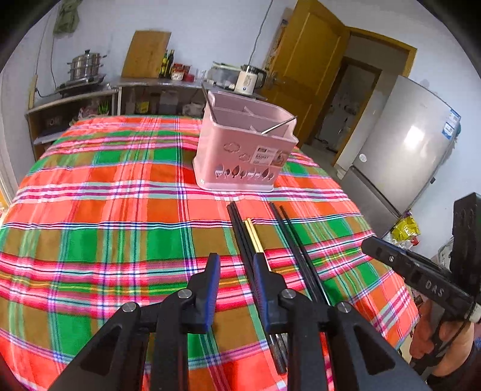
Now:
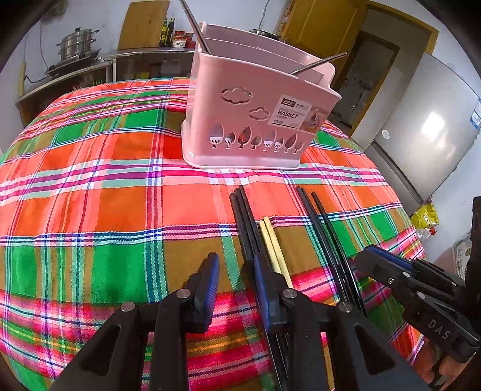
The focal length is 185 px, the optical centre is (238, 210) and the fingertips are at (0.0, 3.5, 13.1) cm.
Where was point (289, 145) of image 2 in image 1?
[264, 175]
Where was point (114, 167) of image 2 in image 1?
[153, 185]
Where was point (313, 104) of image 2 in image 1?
[278, 149]
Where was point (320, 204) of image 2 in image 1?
[285, 213]
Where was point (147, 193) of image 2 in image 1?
[178, 203]
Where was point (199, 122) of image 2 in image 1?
[209, 163]
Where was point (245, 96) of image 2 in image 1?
[236, 147]
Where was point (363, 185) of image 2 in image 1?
[323, 201]
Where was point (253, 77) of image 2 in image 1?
[241, 137]
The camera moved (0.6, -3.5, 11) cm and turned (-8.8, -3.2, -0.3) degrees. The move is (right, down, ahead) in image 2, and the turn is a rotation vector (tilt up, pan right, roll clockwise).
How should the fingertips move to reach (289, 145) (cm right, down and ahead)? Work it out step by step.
In image 1: (264, 175)
Lens distortion: too large to triangulate
Estimated depth ≈ 19.5 cm
Right of the camera ≈ 5.8 cm
Down from the camera ≈ -7.4 cm
From the fingertips = (right, down, depth) - fingertips = (5.8, -7.4, 19.5) - (0.0, 3.5, 13.1) = (5.8, -10.9, 6.4) cm
Is that point where the fingertips would close? no
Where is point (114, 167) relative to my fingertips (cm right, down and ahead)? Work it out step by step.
In image 1: (153, 185)
Lens distortion: too large to triangulate
Estimated depth ≈ 14.7 cm
Right of the camera ≈ -12.1 cm
Down from the camera ≈ -4.2 cm
From the fingertips = (right, down, depth) - fingertips = (-12.1, -4.2, 14.7) - (0.0, 3.5, 13.1) = (-12.1, -7.7, 1.6) cm
Is that point where the fingertips would close? no
